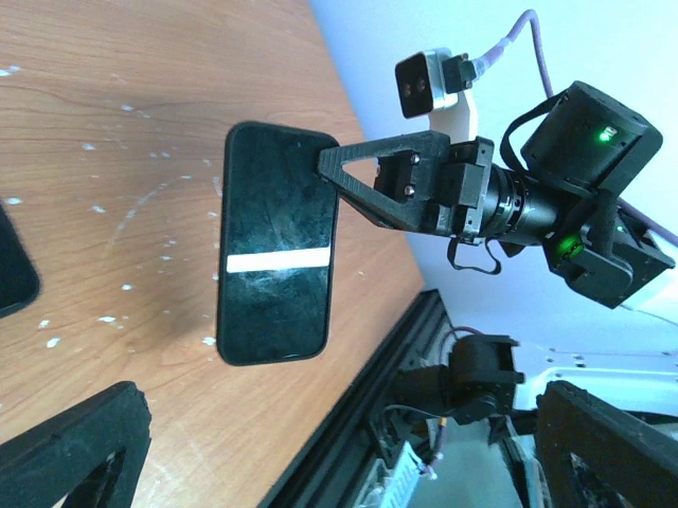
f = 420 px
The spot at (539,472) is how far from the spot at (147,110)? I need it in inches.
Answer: They're about 38.5 inches apart.
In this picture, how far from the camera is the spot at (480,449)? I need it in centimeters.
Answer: About 72.5 centimeters.
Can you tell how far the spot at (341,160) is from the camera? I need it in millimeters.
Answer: Somewhere near 263 millimeters.
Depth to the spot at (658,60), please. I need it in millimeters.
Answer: About 586 millimeters from the camera.
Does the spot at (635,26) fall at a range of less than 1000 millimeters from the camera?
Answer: yes
